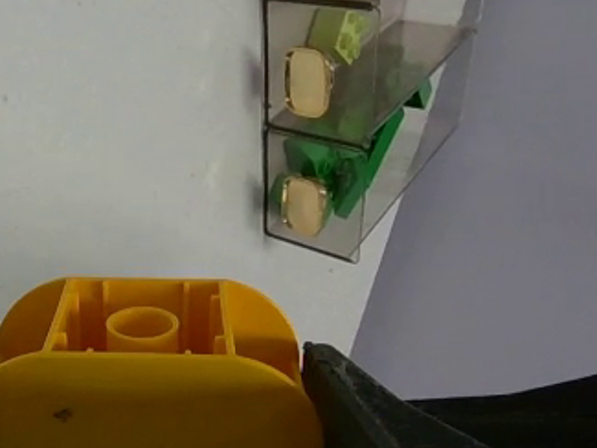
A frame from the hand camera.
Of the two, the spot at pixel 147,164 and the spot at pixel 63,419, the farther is the spot at pixel 147,164.
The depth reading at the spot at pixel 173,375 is 110 millimeters.
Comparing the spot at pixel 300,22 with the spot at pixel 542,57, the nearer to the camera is the spot at pixel 300,22.
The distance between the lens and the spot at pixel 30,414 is 107 millimeters.
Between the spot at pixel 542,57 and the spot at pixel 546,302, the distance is 251 millimeters.
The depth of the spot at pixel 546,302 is 755 millimeters.
